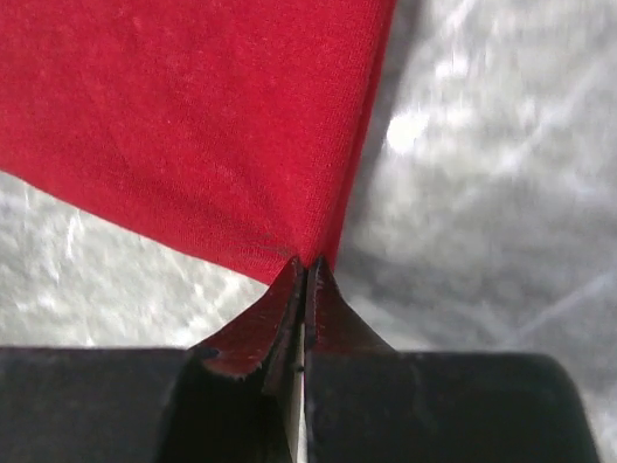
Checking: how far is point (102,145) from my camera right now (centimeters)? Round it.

17

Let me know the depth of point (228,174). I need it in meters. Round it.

0.15

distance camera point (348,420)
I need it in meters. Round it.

0.03

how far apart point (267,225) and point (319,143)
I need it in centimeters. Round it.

4

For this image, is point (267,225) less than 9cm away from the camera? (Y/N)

N

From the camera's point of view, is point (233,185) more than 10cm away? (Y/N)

Y

